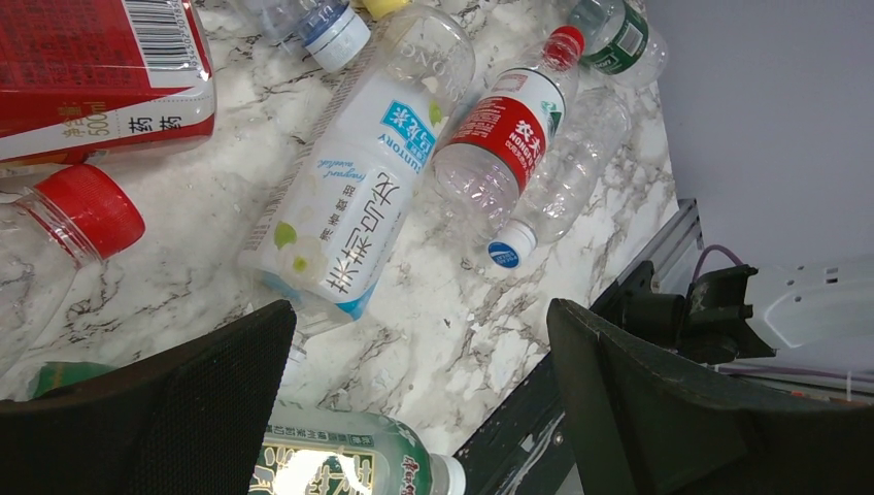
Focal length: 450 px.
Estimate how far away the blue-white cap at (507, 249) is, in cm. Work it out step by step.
Physical span ≈ 3.6 cm
Opposite edges: (496, 263), (529, 226)
Apparent span = sqrt((529 - 496)^2 + (263 - 226)^2) = 50 px
Depth = focal length * physical span / apparent span = 450 * 3.6 / 50 = 32.4 cm
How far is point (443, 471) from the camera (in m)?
0.260
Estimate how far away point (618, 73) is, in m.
0.470
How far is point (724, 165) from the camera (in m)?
0.668
